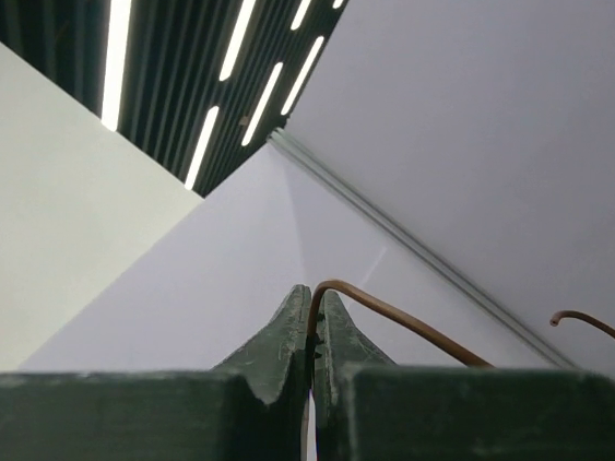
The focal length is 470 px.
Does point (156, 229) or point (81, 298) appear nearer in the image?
point (81, 298)

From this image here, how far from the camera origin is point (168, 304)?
2.764 feet

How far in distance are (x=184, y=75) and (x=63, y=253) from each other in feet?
9.404

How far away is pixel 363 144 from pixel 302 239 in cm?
24.0

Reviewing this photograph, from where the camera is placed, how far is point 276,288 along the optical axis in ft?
3.058

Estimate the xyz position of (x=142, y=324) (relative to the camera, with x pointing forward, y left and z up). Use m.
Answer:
(0.807, 0.282, -0.162)

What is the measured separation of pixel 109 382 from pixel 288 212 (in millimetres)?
1010

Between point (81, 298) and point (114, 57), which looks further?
point (114, 57)

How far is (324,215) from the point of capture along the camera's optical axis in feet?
3.510

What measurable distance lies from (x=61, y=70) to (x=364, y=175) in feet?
8.353

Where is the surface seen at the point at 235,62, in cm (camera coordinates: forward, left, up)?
(378.1, 57.0, 132.9)

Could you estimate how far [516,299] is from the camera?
1.029 metres

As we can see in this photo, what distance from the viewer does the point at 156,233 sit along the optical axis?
101.6 centimetres

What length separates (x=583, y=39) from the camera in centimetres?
68.5

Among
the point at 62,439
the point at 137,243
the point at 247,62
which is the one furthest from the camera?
the point at 247,62

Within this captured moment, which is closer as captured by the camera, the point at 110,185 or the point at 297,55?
the point at 110,185

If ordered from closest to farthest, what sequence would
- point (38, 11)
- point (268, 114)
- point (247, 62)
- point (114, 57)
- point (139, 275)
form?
point (139, 275) < point (38, 11) < point (114, 57) < point (247, 62) < point (268, 114)

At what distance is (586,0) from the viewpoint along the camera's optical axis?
657 mm

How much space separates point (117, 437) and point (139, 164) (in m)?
1.141

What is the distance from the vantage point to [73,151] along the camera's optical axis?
3.502 ft

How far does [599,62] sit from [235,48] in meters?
3.331

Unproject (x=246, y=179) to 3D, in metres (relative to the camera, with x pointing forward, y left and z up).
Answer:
(1.055, 0.135, 0.112)

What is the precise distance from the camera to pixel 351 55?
2.950 ft
